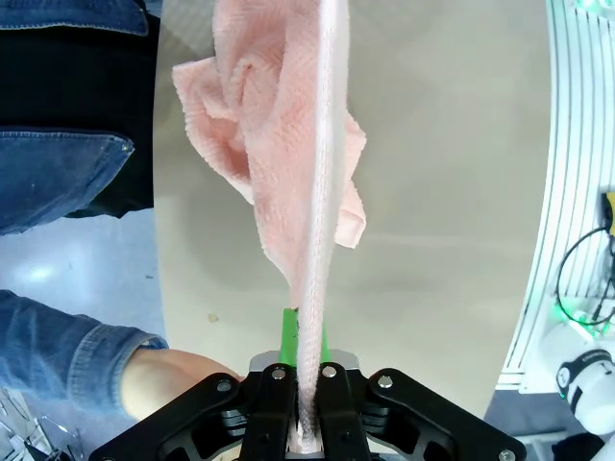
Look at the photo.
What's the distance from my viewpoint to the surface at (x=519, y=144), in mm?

407

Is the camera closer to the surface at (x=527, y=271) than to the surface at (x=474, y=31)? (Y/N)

N

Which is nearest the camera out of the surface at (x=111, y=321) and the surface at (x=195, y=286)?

surface at (x=195, y=286)

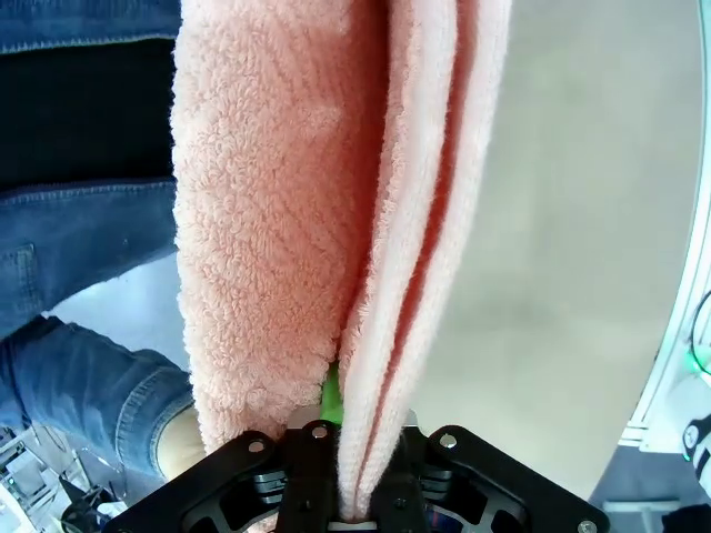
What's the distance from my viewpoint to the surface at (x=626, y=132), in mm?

379

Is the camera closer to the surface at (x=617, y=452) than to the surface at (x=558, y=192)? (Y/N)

N

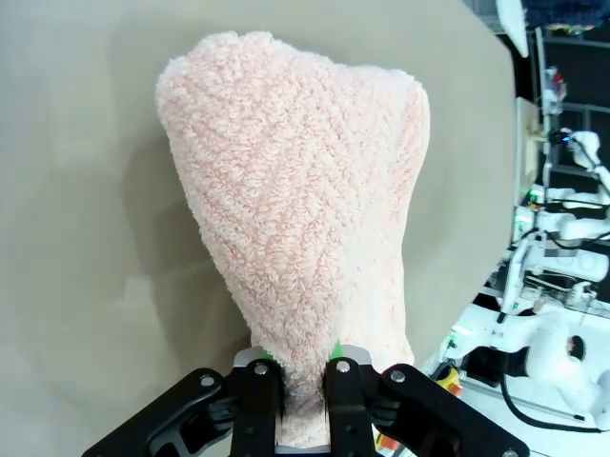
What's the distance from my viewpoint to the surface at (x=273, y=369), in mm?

109

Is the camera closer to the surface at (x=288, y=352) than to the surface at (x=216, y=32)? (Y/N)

Y

